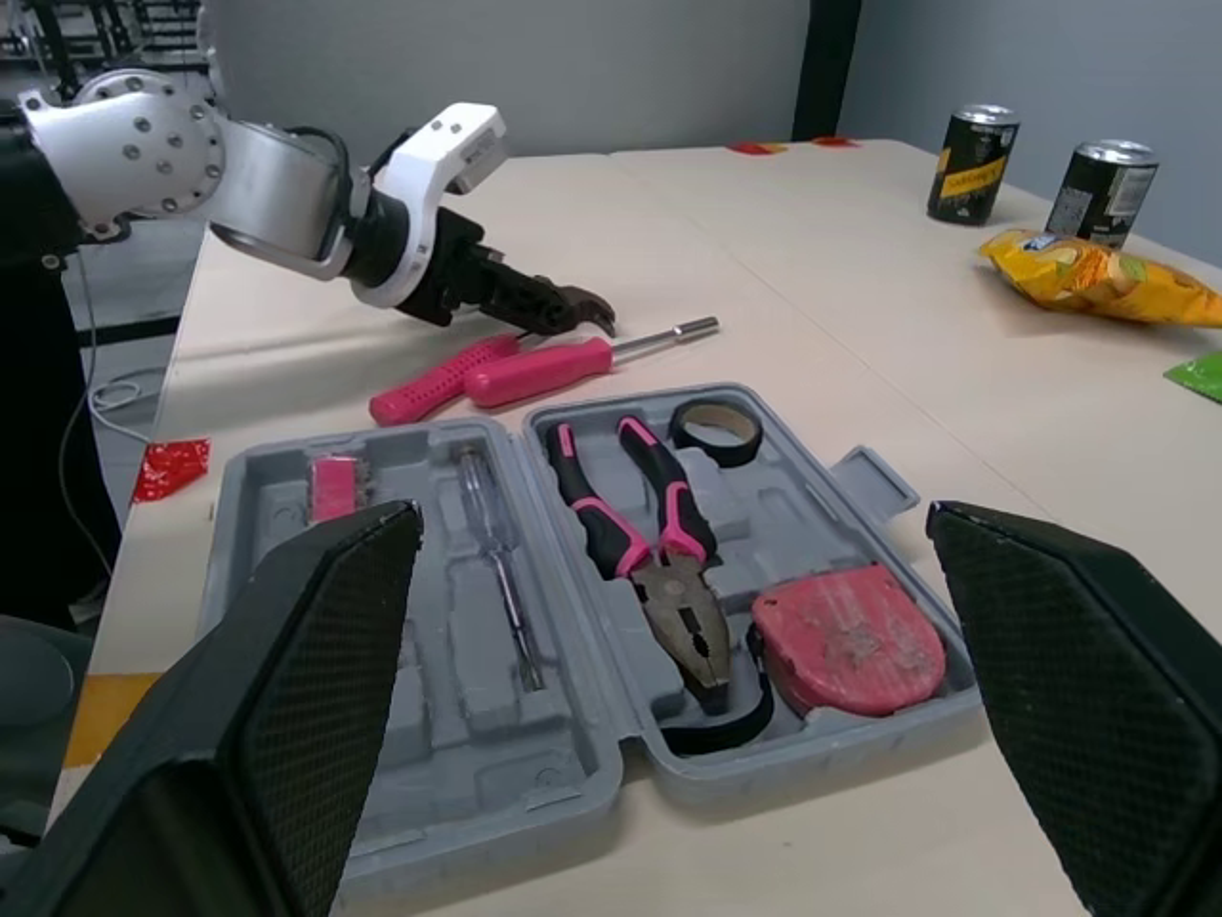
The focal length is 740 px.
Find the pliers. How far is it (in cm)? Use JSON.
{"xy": [684, 619], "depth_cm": 25.8}
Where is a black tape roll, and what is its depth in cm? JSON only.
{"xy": [707, 411], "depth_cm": 36.9}
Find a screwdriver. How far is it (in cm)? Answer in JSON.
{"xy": [520, 377], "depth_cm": 39.0}
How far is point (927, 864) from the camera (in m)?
0.211
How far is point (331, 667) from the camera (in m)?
0.072
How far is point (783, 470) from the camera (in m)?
0.339
